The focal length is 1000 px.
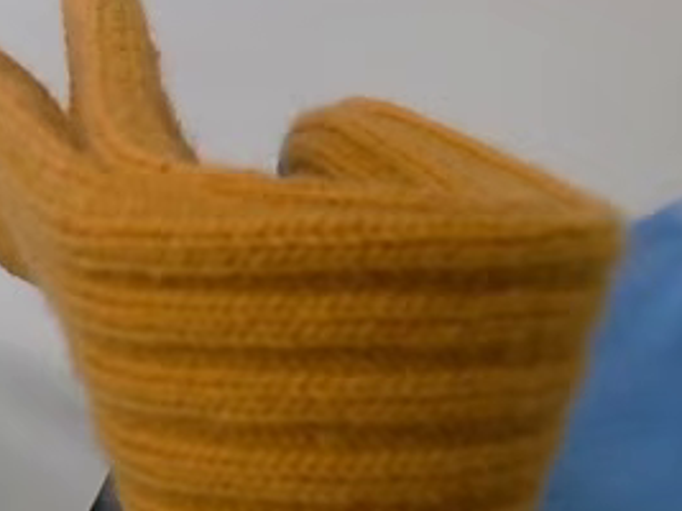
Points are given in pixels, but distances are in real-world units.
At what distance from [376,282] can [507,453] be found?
13mm

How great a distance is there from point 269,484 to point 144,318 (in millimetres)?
11

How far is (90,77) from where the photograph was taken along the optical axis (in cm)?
7.0

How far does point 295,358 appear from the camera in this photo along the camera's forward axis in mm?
51

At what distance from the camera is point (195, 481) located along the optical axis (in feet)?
0.17

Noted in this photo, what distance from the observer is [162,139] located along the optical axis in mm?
63

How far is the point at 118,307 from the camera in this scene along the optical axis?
52 mm

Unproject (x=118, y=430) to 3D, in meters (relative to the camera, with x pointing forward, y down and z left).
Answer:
(0.054, 0.010, 0.012)

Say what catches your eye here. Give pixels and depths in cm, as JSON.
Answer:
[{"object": "yellow knit", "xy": [328, 466], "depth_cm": 5.1}]

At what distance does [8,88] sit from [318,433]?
40mm

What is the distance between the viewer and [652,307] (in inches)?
10.11

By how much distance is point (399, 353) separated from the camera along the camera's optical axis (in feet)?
0.17

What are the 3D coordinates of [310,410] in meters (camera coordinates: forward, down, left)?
(0.051, 0.008, 0.002)

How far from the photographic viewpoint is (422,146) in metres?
0.07
